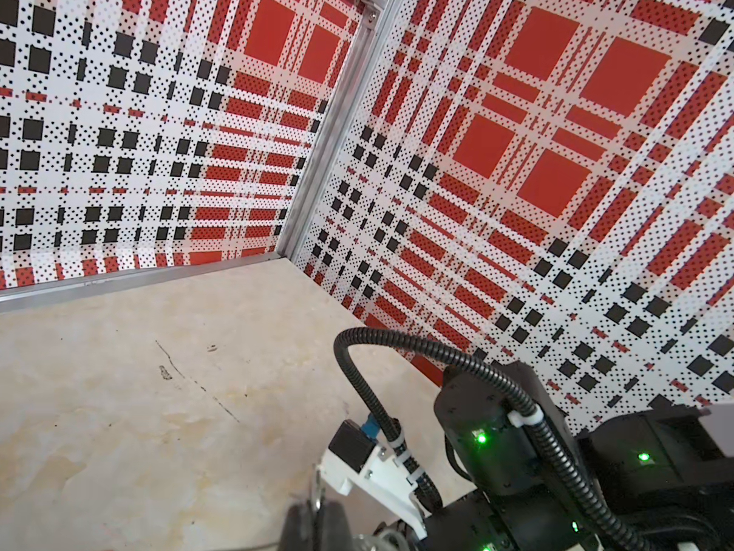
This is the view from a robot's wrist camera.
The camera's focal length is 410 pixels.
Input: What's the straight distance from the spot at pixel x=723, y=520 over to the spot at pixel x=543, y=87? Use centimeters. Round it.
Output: They're about 54 cm apart.
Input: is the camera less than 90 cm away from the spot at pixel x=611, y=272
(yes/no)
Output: Yes
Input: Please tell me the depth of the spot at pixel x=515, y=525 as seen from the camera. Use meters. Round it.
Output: That's 0.28 m.
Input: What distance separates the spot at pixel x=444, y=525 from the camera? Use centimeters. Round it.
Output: Roughly 30 cm from the viewpoint.
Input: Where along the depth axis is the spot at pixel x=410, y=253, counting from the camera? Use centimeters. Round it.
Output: I'd say 76 cm.
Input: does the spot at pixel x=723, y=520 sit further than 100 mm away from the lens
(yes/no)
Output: Yes
